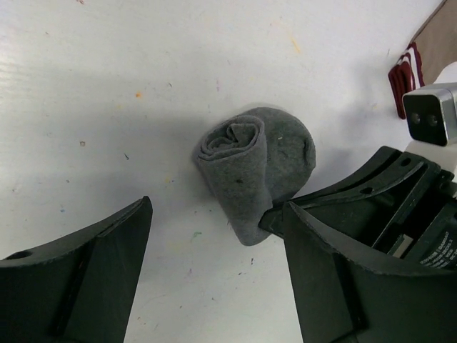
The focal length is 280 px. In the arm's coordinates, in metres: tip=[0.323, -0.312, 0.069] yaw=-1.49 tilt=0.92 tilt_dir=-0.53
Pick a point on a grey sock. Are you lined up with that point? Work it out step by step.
Grey sock: at (255, 160)
Where the gripper would land if it went straight down: (170, 187)
Error right in the image: about 0.046 m
Error up in the image: about 0.019 m
Image right, in the arm's axes = (cos(yaw), sin(yaw)) = (cos(-1.49), sin(-1.49)) = (0.081, -0.997)
Image up, in the arm's axes = (-sin(yaw), cos(yaw)) = (0.997, 0.081)
Move = error right * image right + error up * image up = 0.046 * (0.081, -0.997) + 0.019 * (0.997, 0.081) = (0.023, -0.044) m
Target = tip + move = (0.323, -0.312) + (0.023, -0.044) = (0.346, -0.356) m
Length of the move = sqrt(0.023^2 + (-0.044)^2) = 0.050 m
Lined up (within 0.02 m)? 0.050 >= 0.02, so no
